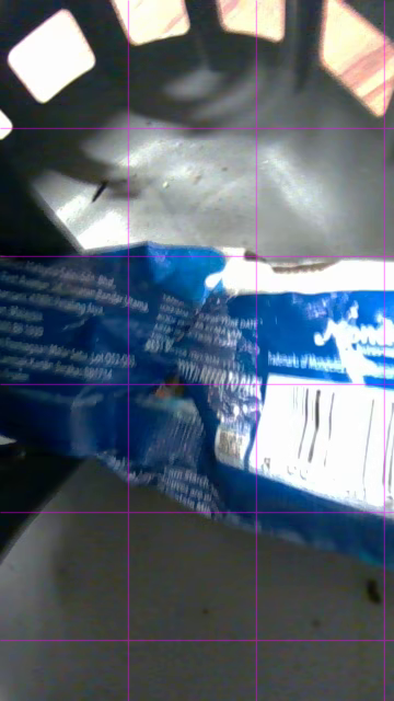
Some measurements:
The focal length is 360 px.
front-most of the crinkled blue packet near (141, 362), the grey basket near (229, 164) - the crinkled blue packet
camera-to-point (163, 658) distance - 81 mm
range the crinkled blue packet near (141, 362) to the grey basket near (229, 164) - 64 mm
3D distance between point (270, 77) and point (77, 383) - 85 mm
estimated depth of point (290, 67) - 81 mm
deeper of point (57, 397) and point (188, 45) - point (188, 45)
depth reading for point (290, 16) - 74 mm
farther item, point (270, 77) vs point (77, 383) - point (270, 77)
